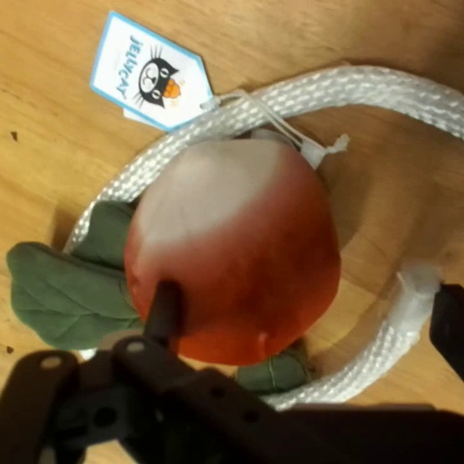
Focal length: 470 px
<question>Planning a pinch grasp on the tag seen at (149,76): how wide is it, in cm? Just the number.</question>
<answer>4.7</answer>
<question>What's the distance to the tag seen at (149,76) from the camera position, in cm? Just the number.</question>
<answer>18.9</answer>
